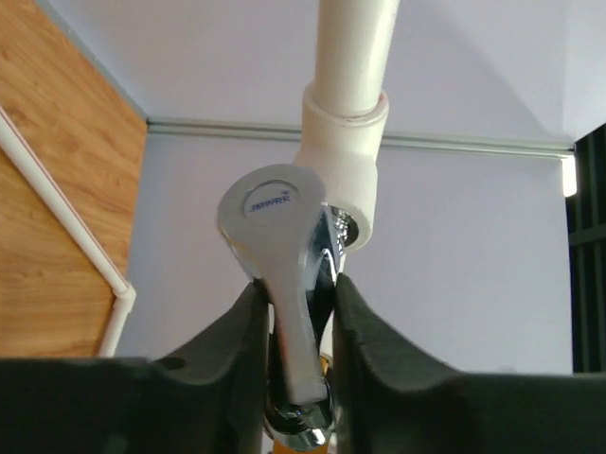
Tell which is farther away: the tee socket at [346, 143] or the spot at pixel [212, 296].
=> The spot at pixel [212, 296] is further.
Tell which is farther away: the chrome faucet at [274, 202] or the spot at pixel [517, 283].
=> The spot at pixel [517, 283] is further.
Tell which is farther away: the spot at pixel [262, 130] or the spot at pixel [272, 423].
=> The spot at pixel [262, 130] is further.
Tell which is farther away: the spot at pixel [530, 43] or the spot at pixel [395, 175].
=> The spot at pixel [395, 175] is further.
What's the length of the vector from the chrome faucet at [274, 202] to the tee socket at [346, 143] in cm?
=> The distance is about 5.1 centimetres.
